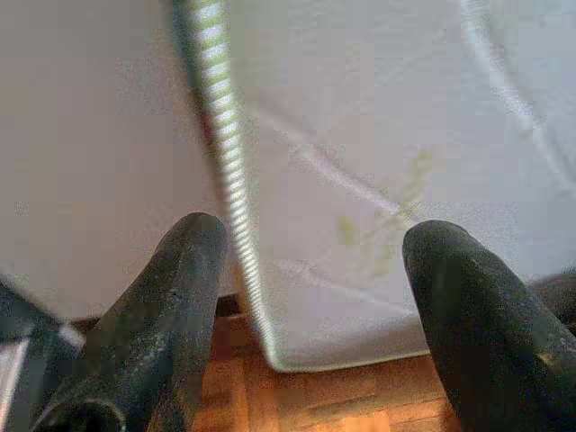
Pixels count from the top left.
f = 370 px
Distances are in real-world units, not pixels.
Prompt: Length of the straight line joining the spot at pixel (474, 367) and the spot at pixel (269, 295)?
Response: ~13.0 inches

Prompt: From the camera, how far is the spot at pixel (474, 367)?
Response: I'd estimate 2.7 inches.

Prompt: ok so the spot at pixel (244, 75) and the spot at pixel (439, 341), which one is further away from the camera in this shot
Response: The spot at pixel (244, 75), by depth.

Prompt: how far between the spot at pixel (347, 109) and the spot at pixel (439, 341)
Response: It's about 6.0 inches.

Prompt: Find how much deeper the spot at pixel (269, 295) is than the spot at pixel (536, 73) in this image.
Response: 7.4 inches.

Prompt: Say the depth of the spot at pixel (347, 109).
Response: 8.1 inches from the camera.

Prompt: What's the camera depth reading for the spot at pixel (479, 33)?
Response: Around 7.0 inches.

